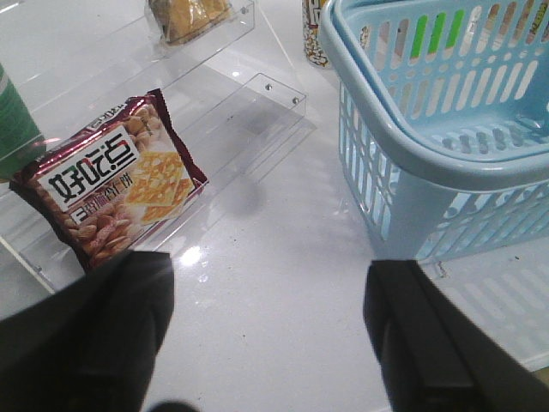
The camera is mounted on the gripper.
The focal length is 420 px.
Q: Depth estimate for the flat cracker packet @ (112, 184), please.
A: Looks like 36.7 centimeters.
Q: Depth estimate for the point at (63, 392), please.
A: Looks like 7.3 centimeters.
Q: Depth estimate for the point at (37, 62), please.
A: Looks like 63.4 centimeters.
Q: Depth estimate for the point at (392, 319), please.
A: Looks like 8.8 centimeters.
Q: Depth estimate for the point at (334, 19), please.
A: Looks like 34.3 centimeters.
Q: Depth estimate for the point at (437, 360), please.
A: Looks like 7.4 centimeters.
